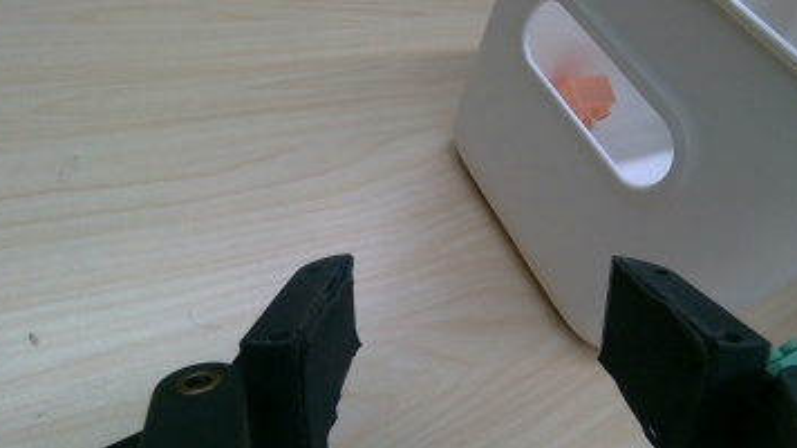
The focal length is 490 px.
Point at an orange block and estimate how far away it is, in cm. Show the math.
Location: (587, 95)
Edges: (577, 76), (603, 118)
Apparent size = sqrt((603 - 577)**2 + (118 - 76)**2) = 49 px
Actual size ~ 3.1 cm
Distance from the camera = focal length * actual size / apparent size = 490 * 3.1 / 49 = 31.0 cm
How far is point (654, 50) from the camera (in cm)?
14.8
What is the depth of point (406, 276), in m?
0.23
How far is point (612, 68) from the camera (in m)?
0.33
